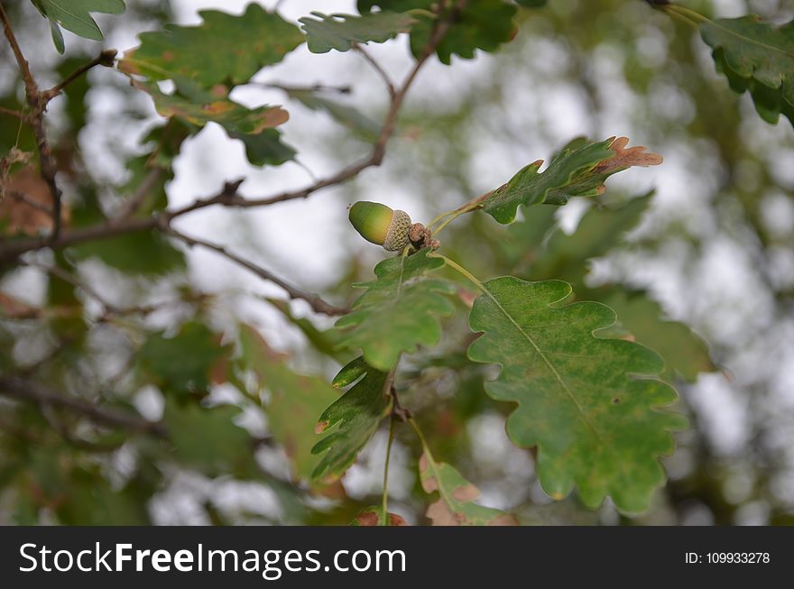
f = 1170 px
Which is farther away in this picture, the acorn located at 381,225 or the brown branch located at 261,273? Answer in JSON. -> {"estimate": "brown branch"}
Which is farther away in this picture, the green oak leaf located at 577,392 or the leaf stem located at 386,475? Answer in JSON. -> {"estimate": "leaf stem"}
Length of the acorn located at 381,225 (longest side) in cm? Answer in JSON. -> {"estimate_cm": 2.4}
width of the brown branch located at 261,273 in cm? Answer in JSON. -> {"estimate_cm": 0.4}
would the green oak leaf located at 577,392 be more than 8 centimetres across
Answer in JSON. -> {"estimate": false}
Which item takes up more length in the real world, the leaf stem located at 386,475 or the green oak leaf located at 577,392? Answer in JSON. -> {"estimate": "green oak leaf"}
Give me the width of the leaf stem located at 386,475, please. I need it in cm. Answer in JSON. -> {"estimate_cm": 0.2}
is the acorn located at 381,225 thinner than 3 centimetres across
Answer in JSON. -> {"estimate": true}
